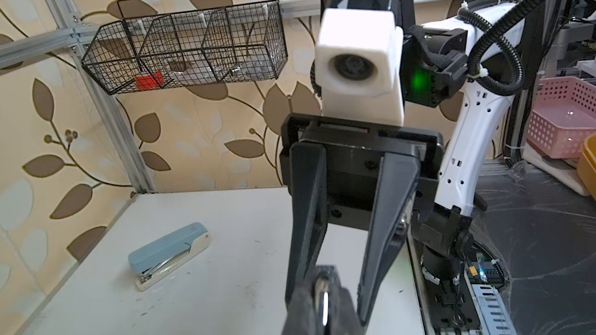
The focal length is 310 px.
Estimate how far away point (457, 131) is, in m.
0.480
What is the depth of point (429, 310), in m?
0.490
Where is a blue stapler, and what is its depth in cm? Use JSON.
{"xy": [157, 259], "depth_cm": 59.5}
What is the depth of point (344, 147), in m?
0.179
